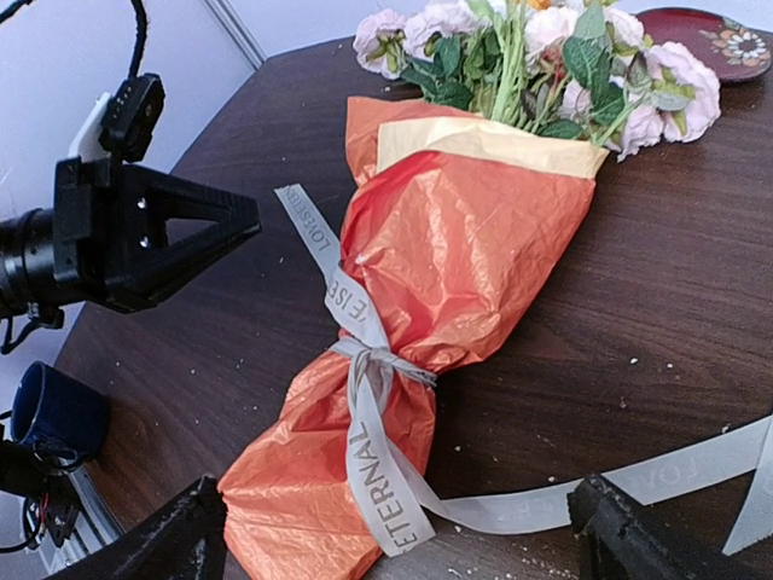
Prompt: If someone who confuses left with right were asked to point at the object on the right here, which would they point at, the ribbon at <390, 492> or the small dark blue cup at <60, 417>? Return JSON.
Response: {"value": "the small dark blue cup"}

Prompt: Using a heat-style depth colormap where near is light and far is dark, would the small dark blue cup at <60, 417> or the ribbon at <390, 492> be the lighter patch? Answer the ribbon at <390, 492> or the small dark blue cup at <60, 417>. Return JSON.
Response: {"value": "the ribbon"}

Prompt: Consider two claims. First: the ribbon at <390, 492> is farther from the lens than the small dark blue cup at <60, 417>. Second: the small dark blue cup at <60, 417> is farther from the lens than the ribbon at <390, 492>. Which one is wrong, the first claim or the second claim? Return JSON.
Response: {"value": "the first claim"}

Prompt: If the camera pans steadily, which direction, right or left, makes the small dark blue cup at <60, 417> drop out of view soonest? Return JSON.
Response: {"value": "right"}

